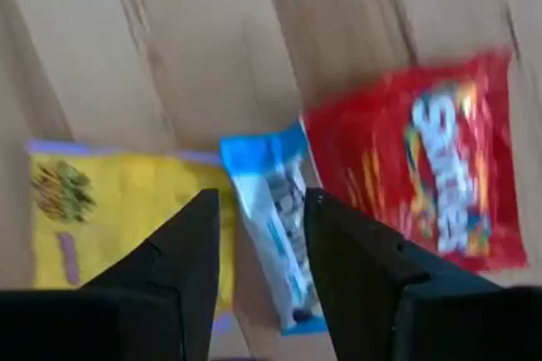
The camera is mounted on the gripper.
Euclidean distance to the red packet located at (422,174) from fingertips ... 6 cm
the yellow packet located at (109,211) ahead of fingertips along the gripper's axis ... 3 cm
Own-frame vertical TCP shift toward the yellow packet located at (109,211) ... Down
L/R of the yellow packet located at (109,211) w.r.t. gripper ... Left
